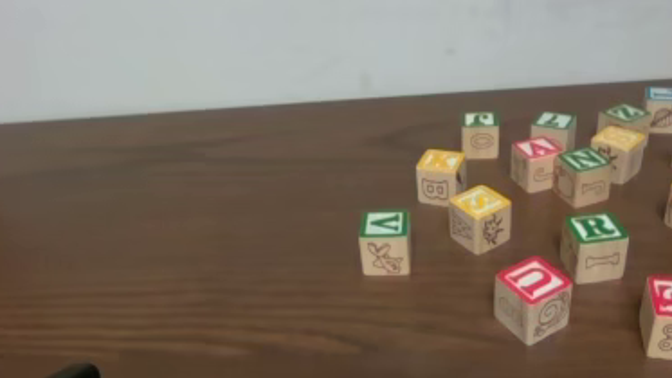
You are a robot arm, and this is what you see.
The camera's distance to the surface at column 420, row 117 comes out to 0.568 m.
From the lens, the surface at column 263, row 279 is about 0.386 m away.
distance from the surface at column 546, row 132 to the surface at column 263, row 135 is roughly 0.265 m
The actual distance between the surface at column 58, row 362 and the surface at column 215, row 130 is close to 0.302 m.
